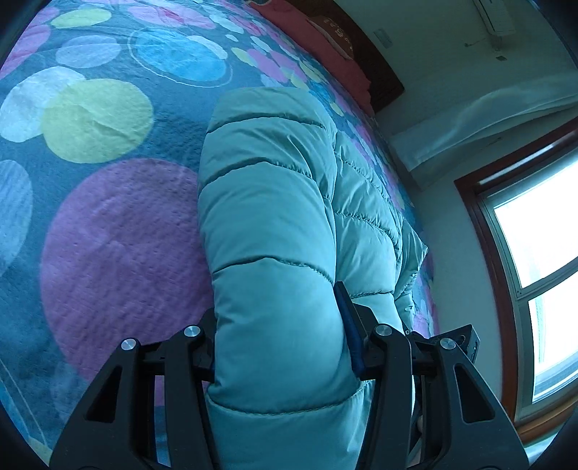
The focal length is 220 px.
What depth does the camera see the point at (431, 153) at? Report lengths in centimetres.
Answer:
76.7
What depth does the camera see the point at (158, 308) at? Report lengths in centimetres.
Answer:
11.5
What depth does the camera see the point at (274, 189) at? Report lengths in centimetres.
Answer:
10.7
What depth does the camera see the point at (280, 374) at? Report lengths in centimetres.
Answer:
7.0
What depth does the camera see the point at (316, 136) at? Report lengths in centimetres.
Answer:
13.6
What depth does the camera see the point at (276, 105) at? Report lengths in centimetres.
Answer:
13.9
